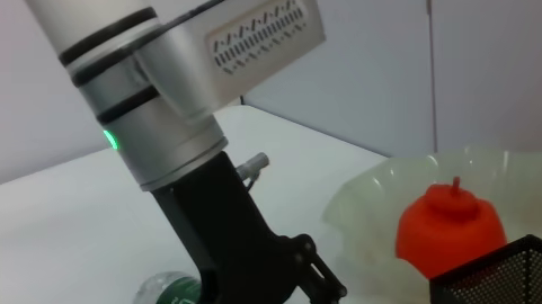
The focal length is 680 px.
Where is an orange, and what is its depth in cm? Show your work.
Position in the image: (450, 233)
Endpoints: (395, 248), (492, 205)
Size in pixels = √((492 - 395)² + (248 - 205)²) = 106 px
True size ≈ 8.1 cm
Distance = focal length · true size / size in pixels = 680 · 8.1 / 106 = 52.0 cm
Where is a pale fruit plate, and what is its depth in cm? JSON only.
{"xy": [376, 204], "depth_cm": 59.5}
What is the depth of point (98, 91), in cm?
34.1
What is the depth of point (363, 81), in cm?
75.6
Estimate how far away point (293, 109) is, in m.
0.910
